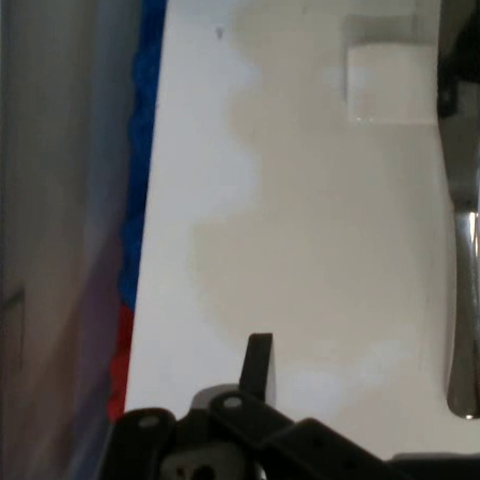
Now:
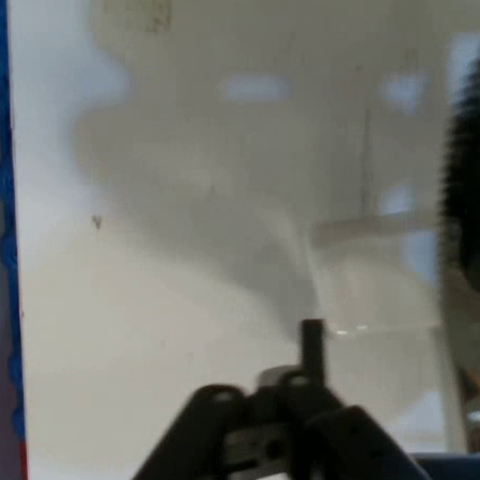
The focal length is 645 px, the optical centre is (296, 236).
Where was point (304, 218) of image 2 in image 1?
[366, 39]
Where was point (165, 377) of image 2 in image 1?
[250, 165]
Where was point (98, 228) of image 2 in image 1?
[220, 38]
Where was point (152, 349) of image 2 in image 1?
[244, 140]
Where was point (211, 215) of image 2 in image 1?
[298, 33]
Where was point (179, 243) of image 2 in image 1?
[273, 54]
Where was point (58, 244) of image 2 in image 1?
[188, 50]
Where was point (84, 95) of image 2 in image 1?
out of view
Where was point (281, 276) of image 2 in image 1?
[344, 86]
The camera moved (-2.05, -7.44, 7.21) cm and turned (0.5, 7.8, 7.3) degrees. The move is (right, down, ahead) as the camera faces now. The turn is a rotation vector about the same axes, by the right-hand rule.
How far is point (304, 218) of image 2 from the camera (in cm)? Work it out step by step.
Same point in image 1: (366, 39)
Lens distortion: small
Corrected for the turn = (366, 39) rotated by (-0.5, -7.8, -7.3) degrees = (253, 44)
Shift in y = 44 − 218 = -174 px
Pixels from centre = 44 − 236 = -192 px
Depth = (focal length × move down − pixels from centre × move ahead) ÷ shift = (645 × (-7.44) − (-192) × 7.21) ÷ (-174) = (-4798.8 − (-1384.32)) ÷ (-174) = -3414.48 ÷ (-174) = 19.6 cm
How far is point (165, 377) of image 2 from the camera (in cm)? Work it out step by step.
Same point in image 1: (250, 165)
Lens distortion: small
Corrected for the turn = (250, 165) rotated by (-0.5, -7.8, -7.3) degrees = (152, 182)
Shift in y = 182 − 377 = -195 px
Pixels from centre = 182 − 236 = -54 px
Depth = (focal length × move down − pixels from centre × move ahead) ÷ shift = (645 × (-7.44) − (-54) × 7.21) ÷ (-195) = (-4798.8 − (-389.34)) ÷ (-195) = -4409.46 ÷ (-195) = 22.6 cm
